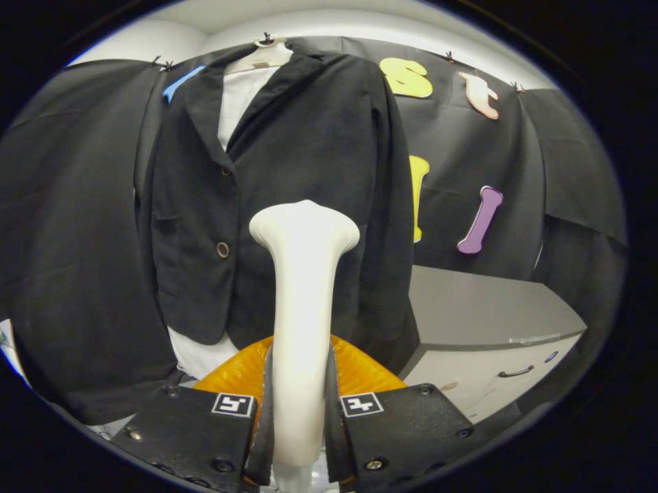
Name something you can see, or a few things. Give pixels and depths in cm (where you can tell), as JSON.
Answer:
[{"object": "black jacket", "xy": [297, 171], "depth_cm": 25.8}, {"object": "white garment steamer", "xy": [303, 301], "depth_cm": 12.3}, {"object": "grey cabinet", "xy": [495, 322]}]

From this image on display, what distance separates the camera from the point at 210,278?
28.4 centimetres

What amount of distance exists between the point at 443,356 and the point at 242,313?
0.299 meters

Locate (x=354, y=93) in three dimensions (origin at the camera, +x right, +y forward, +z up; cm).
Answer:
(4.7, 24.4, 25.6)

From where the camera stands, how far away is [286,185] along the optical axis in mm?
261

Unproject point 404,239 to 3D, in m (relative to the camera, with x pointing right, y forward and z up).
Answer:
(0.098, 0.278, 0.011)

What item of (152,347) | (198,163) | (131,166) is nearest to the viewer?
(198,163)

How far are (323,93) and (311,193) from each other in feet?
0.587

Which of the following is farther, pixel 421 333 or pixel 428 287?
pixel 428 287

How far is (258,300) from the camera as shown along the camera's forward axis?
0.288 meters

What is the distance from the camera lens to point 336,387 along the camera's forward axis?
80mm

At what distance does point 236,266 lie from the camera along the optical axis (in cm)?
28.4

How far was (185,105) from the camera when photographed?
22.2 cm

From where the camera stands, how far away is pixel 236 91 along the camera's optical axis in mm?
243

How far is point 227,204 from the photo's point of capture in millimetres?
271

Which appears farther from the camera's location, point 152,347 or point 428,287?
point 152,347

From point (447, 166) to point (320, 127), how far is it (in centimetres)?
57.1

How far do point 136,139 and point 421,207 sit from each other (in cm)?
119.1
